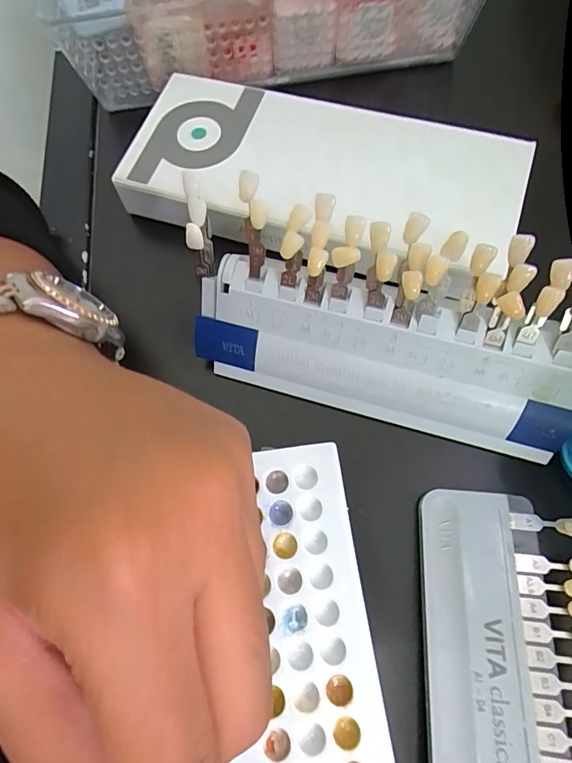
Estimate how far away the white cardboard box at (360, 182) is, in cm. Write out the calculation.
Edges: (133, 139), (521, 217)
Real size ≈ 22.3 cm
Size in pixels = √((521 - 133)² + (217 - 139)²) = 396 px
Focal length ≈ 420 px
Depth = focal length × real size / size in pixels = 420 × 22.3 / 396 = 23.7 cm
